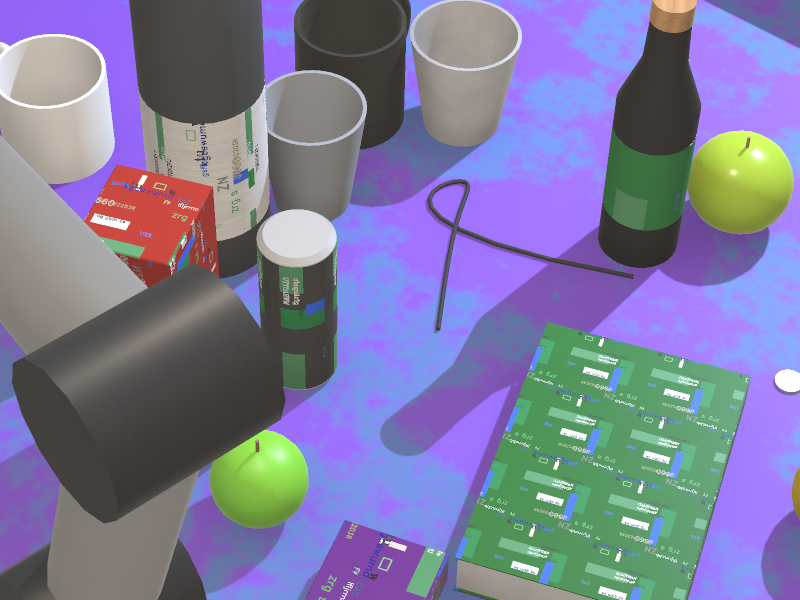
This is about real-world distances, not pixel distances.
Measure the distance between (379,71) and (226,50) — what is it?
222 mm

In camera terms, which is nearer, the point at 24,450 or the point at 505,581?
the point at 505,581

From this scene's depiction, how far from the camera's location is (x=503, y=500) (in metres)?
1.283

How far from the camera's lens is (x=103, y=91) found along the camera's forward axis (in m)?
1.496

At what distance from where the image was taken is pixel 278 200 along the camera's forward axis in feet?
4.910

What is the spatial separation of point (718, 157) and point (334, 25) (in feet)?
1.069

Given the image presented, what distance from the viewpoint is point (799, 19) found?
1.674 m

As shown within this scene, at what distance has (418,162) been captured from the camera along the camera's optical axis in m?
1.547

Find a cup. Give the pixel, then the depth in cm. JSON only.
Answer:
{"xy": [314, 120], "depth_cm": 150.3}

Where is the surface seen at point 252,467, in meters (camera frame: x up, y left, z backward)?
(-0.108, 0.095, -1.269)

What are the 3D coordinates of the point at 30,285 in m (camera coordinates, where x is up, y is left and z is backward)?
(0.007, 0.169, -0.903)

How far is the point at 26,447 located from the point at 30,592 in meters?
0.317

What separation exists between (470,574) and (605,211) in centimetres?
32.9

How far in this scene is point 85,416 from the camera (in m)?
0.808

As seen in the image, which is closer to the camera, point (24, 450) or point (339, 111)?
point (24, 450)

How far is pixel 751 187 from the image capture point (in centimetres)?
144.8

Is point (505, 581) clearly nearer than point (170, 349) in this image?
No

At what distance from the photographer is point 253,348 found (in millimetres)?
843

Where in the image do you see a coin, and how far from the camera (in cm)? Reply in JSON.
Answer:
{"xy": [788, 381], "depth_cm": 140.0}
